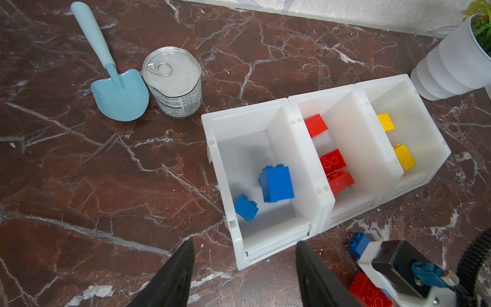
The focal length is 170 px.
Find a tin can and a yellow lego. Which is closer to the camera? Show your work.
Tin can: at (171, 70), depth ~ 24.2 cm
Yellow lego: at (406, 160), depth ~ 30.8 cm
Depths: 24.2 < 30.8
Answer: tin can
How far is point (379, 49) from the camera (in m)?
0.43
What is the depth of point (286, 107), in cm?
23.6
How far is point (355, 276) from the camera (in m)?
0.27
